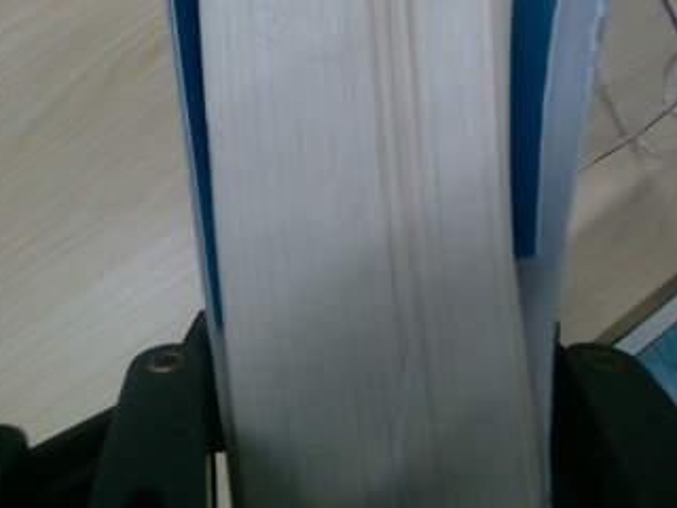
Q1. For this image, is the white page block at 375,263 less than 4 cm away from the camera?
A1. No

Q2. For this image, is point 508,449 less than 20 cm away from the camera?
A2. Yes

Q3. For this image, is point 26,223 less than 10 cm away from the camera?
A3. No

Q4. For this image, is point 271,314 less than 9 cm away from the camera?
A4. Yes

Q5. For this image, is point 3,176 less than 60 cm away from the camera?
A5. Yes

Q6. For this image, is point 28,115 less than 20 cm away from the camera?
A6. No

